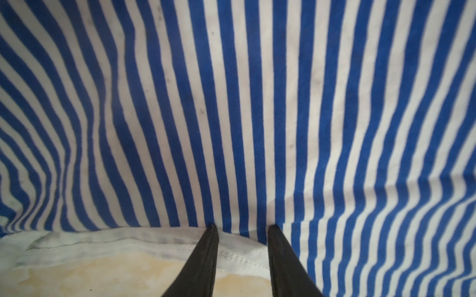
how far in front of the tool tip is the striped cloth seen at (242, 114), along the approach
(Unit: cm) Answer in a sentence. Ignoring sideways offset, the striped cloth seen at (242, 114) is ahead of the fingertips along the tool axis by 1.3cm.
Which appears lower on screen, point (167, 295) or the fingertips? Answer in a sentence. In the photo, point (167, 295) appears lower than the fingertips.
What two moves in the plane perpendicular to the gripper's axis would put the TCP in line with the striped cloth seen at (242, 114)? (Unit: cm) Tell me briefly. Move 0.1cm to the right and 6.4cm up.
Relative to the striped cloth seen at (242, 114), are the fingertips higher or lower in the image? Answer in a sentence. The fingertips are lower in the image.
